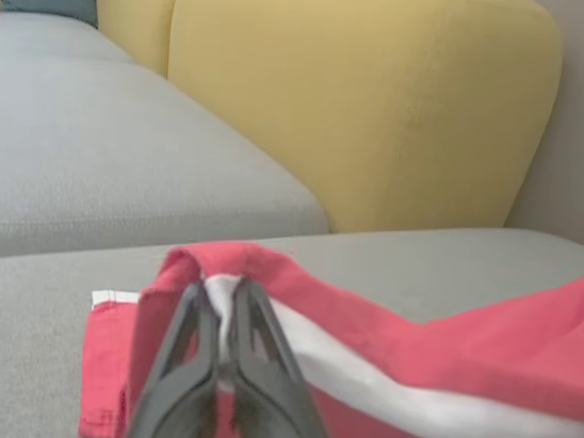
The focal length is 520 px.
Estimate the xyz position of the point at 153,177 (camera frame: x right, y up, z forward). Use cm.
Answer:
(-20.1, 6.1, 74.5)

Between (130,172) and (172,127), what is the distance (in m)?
0.25

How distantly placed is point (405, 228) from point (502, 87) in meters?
0.24

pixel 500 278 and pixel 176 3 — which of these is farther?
pixel 176 3

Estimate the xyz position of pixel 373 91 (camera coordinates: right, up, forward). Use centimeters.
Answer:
(11.9, 19.1, 81.5)

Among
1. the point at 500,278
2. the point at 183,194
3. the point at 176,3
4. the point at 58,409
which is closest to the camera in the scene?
the point at 58,409

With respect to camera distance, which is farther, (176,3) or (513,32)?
(176,3)

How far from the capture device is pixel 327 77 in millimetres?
914

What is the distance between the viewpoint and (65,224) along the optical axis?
62.6 cm

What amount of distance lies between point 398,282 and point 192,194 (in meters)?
0.34

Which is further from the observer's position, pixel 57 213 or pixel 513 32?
pixel 513 32

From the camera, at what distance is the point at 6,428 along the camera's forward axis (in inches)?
10.88

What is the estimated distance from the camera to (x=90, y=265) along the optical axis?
47.2 centimetres

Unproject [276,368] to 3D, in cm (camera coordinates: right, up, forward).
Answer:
(-0.2, -2.4, 8.2)

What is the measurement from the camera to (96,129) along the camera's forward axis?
85.7 centimetres

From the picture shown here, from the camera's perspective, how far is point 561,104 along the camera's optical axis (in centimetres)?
90.9

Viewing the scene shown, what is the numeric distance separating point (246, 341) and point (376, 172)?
759 mm

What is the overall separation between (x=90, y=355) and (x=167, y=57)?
1.54 metres

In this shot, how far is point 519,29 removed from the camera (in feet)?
2.60

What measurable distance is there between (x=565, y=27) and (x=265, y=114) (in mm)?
534

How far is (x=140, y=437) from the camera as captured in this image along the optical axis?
65 mm

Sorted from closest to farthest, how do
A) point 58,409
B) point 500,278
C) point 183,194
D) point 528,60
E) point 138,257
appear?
1. point 58,409
2. point 138,257
3. point 500,278
4. point 183,194
5. point 528,60

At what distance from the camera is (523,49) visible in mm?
801
